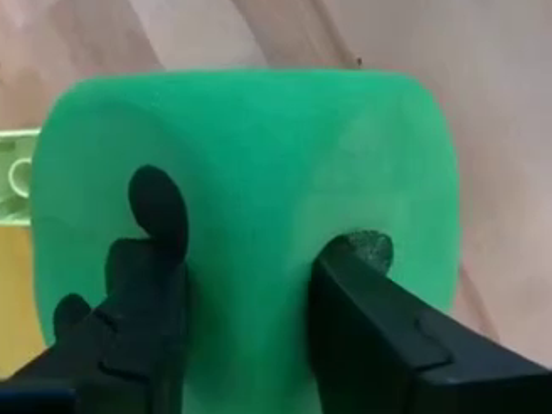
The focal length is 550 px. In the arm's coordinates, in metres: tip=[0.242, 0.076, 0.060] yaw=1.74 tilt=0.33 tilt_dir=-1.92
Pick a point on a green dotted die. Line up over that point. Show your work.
Green dotted die: at (244, 221)
Where the gripper would land: (253, 271)
Error right in the image ≈ 0.002 m
Error up in the image ≈ 0.016 m
Image right, in the arm's axes = (cos(yaw), sin(yaw)) = (cos(1.74), sin(1.74)) = (-0.168, 0.986)
Image up, in the arm's axes = (-sin(yaw), cos(yaw)) = (-0.986, -0.168)
Move = error right × image right + error up × image up = 0.002 × (-0.168, 0.986) + 0.016 × (-0.986, -0.168) = (-0.016, -0.001) m
Target = tip + move = (0.242, 0.076) + (-0.016, -0.001) = (0.226, 0.075) m
Distance to move = √((-0.016)² + (-0.001)²) = 0.016 m
Lined up before the move (within 0.02 m)? 0.016 < 0.02, so yes
